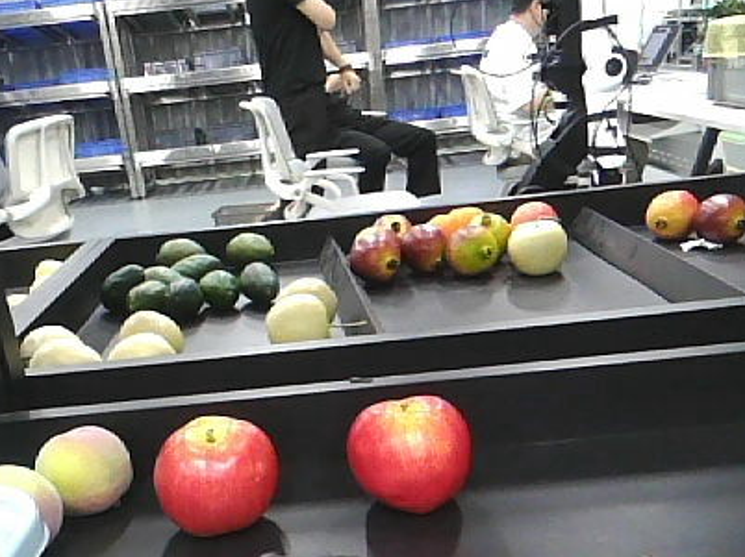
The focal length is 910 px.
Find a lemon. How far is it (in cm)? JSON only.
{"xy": [297, 317], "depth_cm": 104.2}
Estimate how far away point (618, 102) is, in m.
2.14
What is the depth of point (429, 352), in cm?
90.5
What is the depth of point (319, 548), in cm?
68.7
